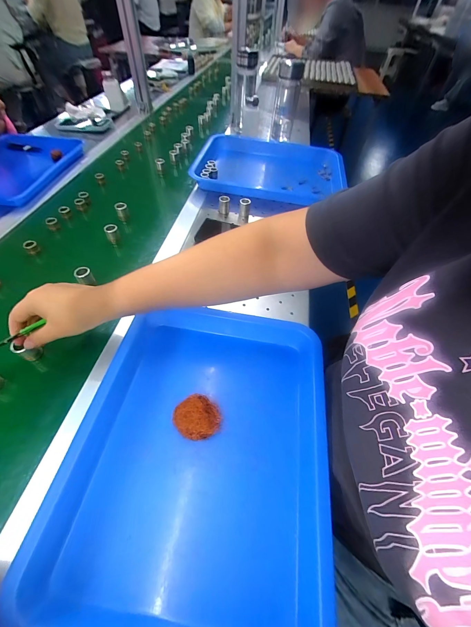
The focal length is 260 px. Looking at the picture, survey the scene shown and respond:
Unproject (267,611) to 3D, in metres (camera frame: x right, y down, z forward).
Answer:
(0.027, 0.252, 0.219)

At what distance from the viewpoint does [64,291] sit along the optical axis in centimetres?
30.2

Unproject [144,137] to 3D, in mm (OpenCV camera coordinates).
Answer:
(-286, -555, 817)

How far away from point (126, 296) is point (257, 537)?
29.0cm

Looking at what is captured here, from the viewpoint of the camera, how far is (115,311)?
1.010 ft

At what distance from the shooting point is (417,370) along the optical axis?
201 millimetres

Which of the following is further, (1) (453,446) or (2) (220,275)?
(2) (220,275)

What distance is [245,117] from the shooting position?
0.832m

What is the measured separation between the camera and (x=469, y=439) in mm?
167

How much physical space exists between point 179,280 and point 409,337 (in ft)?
0.757

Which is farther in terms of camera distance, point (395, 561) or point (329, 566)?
point (329, 566)

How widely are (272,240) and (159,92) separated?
4.728 feet

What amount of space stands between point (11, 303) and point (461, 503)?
23.44 inches

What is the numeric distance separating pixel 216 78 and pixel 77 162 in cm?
123.4

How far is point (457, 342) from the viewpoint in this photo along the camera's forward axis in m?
0.181

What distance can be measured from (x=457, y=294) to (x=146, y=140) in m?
0.939

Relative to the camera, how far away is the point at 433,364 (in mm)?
192

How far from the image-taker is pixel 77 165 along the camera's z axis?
2.308 ft

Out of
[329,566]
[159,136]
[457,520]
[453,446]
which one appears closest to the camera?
[457,520]

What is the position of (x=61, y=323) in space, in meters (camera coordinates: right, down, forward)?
(-0.197, 0.011, 0.294)

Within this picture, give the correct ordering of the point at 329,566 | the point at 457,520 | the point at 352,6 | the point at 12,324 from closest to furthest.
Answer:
the point at 457,520 < the point at 329,566 < the point at 12,324 < the point at 352,6

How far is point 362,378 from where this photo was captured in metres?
0.236

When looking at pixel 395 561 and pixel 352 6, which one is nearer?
pixel 395 561
